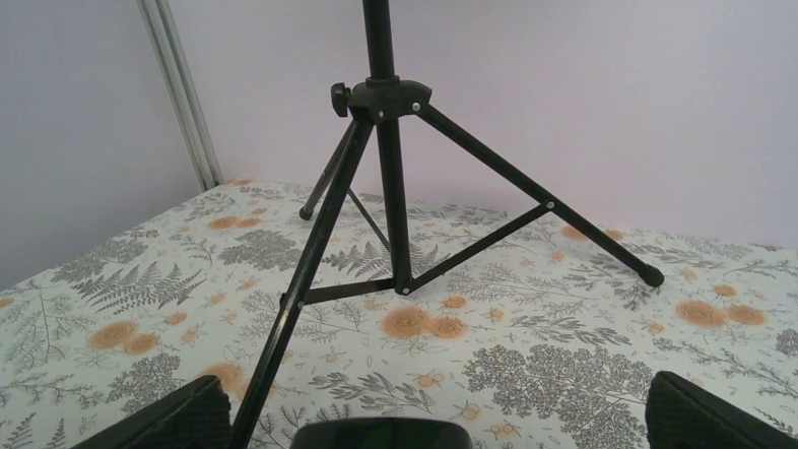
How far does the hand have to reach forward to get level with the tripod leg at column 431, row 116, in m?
0.284 m

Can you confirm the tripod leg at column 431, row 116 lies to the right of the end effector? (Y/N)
N

